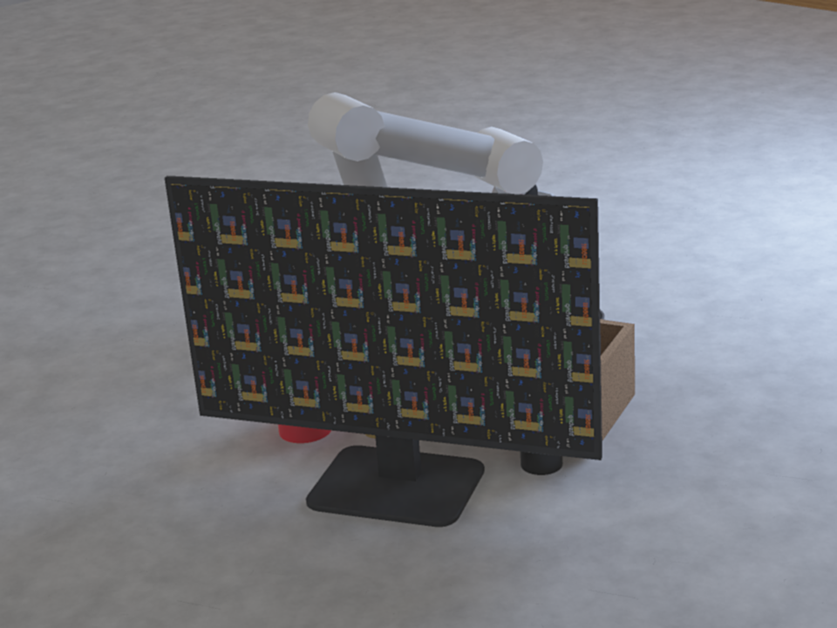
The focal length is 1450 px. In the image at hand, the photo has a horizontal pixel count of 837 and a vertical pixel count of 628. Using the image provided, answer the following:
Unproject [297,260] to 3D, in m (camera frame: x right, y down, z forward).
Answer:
(-0.159, -0.071, 1.918)

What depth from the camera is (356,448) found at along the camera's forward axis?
211.3cm

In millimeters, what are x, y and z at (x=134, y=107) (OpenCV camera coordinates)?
(-751, -546, 3846)

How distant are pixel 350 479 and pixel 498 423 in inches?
9.73

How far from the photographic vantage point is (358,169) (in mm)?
2369

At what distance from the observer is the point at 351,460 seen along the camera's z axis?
208.5 cm

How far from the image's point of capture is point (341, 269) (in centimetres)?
190.2

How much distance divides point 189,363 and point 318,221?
25.05 inches

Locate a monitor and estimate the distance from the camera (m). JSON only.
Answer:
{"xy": [394, 328], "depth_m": 1.914}

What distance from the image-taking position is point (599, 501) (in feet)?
6.43

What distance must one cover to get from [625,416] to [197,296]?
65.9 cm

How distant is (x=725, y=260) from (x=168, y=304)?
102.4cm

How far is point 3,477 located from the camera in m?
2.13

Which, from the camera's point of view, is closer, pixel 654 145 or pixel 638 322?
pixel 638 322

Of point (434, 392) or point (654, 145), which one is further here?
point (654, 145)

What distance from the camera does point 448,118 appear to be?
3.57 meters

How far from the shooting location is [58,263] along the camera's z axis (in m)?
2.88

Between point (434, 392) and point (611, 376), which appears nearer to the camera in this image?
point (434, 392)
